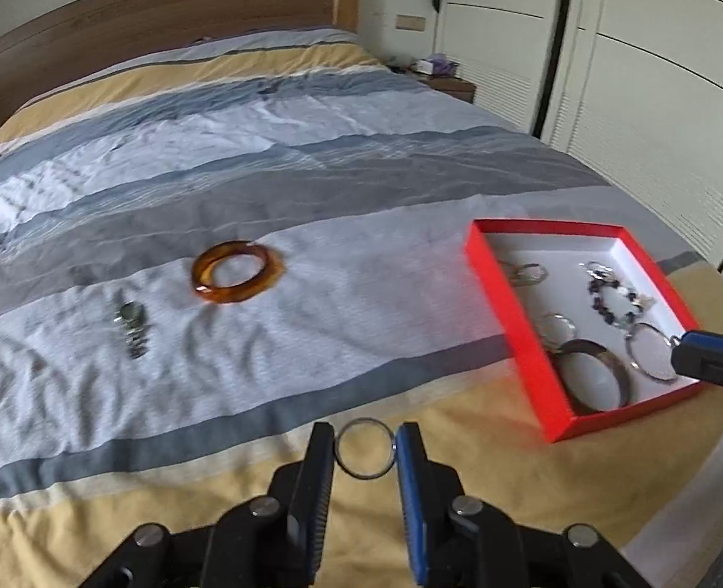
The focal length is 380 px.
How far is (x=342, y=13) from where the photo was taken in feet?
4.696

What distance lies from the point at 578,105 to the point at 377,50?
105.3cm

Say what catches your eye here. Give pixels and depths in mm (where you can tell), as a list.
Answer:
- metal watch (133, 325): 276 mm
- amber bangle (237, 274)
- striped bedspread (184, 176): 488 mm
- wooden headboard (154, 30)
- box (514, 325): 268 mm
- plain silver ring (365, 457)

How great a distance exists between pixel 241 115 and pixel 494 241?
0.601m

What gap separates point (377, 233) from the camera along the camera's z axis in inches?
14.68

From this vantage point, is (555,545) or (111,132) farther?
(111,132)

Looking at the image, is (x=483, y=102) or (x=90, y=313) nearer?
(x=90, y=313)

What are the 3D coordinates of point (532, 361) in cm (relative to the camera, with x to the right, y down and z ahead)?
(11.9, 4.5, 24.4)

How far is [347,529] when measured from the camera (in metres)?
0.179

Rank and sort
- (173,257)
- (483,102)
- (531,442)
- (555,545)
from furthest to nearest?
(483,102) > (173,257) > (531,442) > (555,545)

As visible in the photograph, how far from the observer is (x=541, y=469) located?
20.5 cm

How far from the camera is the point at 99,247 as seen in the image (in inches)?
13.88

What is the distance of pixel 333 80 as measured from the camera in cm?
102.1

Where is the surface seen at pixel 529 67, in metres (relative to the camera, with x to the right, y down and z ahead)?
(0.688, -0.968, 1.294)

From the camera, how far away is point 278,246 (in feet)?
1.169

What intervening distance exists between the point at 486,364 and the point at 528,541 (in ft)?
0.698

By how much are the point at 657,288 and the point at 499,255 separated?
0.600ft

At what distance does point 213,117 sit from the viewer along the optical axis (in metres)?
0.713
